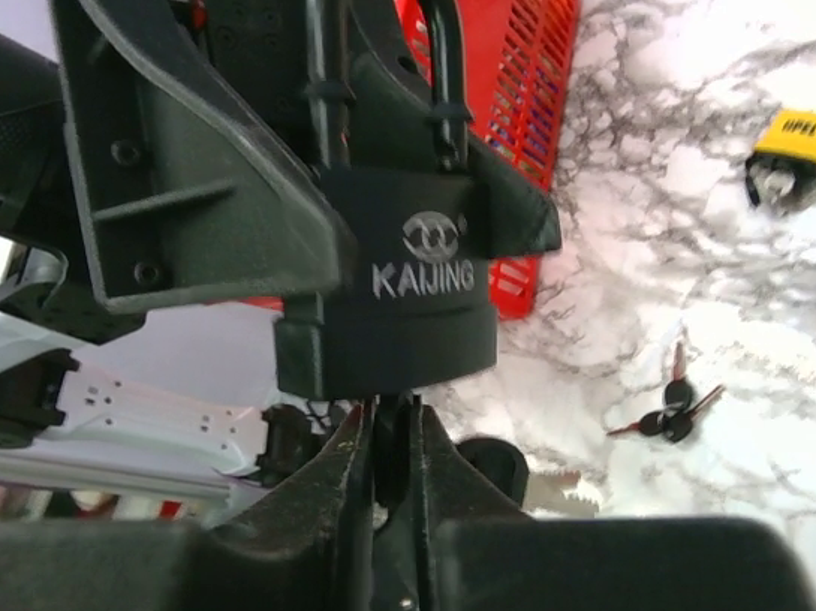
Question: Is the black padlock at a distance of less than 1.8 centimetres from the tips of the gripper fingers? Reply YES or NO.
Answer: NO

